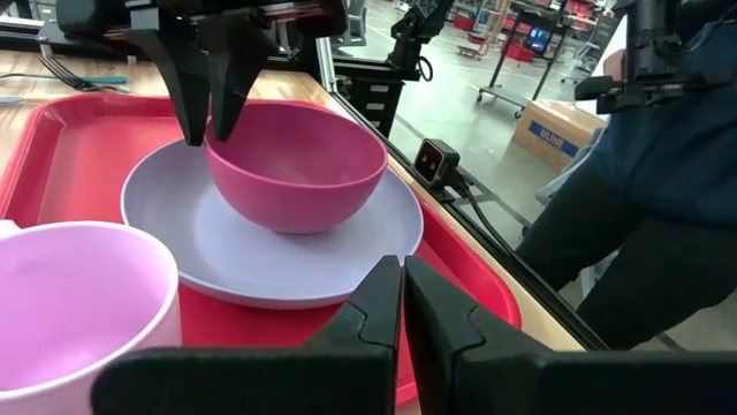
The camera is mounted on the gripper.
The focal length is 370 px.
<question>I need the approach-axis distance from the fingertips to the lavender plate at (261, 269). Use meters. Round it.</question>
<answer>0.16m.</answer>
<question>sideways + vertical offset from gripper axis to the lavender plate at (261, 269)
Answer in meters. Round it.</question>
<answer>The sideways and vertical offset from the gripper's axis to the lavender plate at (261, 269) is 0.10m to the left and 0.09m down.</answer>
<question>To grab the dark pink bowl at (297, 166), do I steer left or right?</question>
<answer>Left for the dark pink bowl at (297, 166).</answer>
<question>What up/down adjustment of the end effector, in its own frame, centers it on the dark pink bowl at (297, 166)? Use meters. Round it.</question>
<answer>The TCP, moving up or down in the gripper's own frame to center on the dark pink bowl at (297, 166), needs to go 0.03m down.</answer>
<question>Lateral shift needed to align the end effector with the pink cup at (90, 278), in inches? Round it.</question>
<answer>6in to the left to line up with the pink cup at (90, 278).</answer>
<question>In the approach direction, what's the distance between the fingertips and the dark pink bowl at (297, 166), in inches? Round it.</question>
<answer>Something like 11in.</answer>
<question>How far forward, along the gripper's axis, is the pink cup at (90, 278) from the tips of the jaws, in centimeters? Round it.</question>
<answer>Approx. 7cm.</answer>
